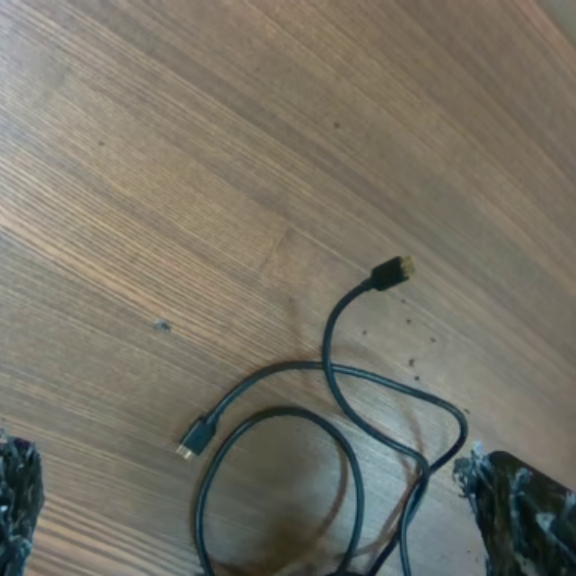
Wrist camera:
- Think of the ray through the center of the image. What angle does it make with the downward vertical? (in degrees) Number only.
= 25
